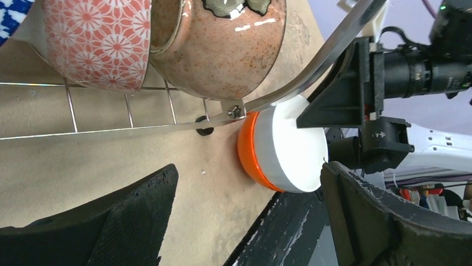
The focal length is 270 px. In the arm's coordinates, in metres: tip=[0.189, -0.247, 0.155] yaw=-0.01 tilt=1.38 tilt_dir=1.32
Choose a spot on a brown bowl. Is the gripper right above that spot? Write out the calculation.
Brown bowl: at (217, 30)
Spot straight below the gripper: (125, 196)
Error right in the picture ~ -0.026 m, ignoring height (the point only appears right of the landing spot because of the viewpoint)
Error up in the picture ~ 0.086 m
Picture right, in the arm's axes = (cos(yaw), sin(yaw)) = (cos(-0.01), sin(-0.01)) = (1.000, -0.010)
Picture up, in the arm's axes = (-sin(yaw), cos(yaw)) = (0.010, 1.000)
Move = error right * picture right + error up * picture up = -0.026 * (1.000, -0.010) + 0.086 * (0.010, 1.000) = (-0.025, 0.086) m
Goal = tip + move = (0.189, -0.247) + (-0.025, 0.086) = (0.164, -0.161) m
Distance to move = sqrt((-0.025)**2 + 0.086**2) = 0.090 m
Lined up (within 0.02 m)? 0.090 >= 0.02, so no
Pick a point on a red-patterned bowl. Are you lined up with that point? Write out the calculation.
Red-patterned bowl: at (96, 23)
Spot straight below the gripper: (125, 196)
Error right in the picture ~ -0.084 m
Error up in the picture ~ 0.056 m
Picture right, in the arm's axes = (cos(yaw), sin(yaw)) = (cos(-0.01), sin(-0.01)) = (1.000, -0.010)
Picture up, in the arm's axes = (-sin(yaw), cos(yaw)) = (0.010, 1.000)
Move = error right * picture right + error up * picture up = -0.084 * (1.000, -0.010) + 0.056 * (0.010, 1.000) = (-0.083, 0.057) m
Goal = tip + move = (0.189, -0.247) + (-0.083, 0.057) = (0.106, -0.190) m
Distance to move = sqrt((-0.083)**2 + 0.057**2) = 0.101 m
Lined up (within 0.02 m)? 0.101 >= 0.02, so no
